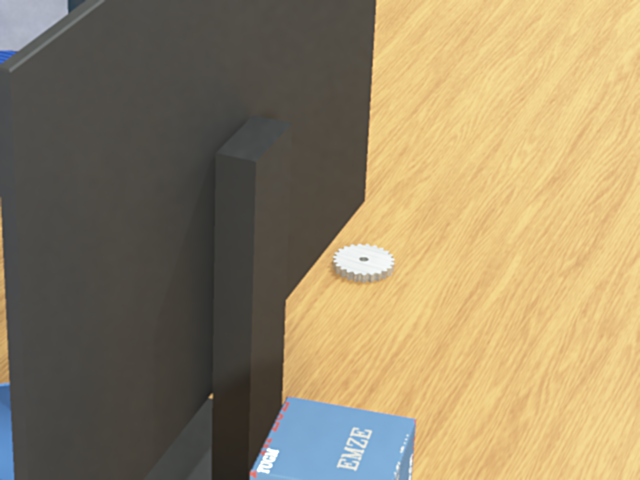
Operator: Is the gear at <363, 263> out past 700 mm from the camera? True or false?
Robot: True
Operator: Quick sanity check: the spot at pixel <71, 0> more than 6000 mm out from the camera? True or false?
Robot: False
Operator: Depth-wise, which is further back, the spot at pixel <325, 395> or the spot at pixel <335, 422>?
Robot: The spot at pixel <325, 395>
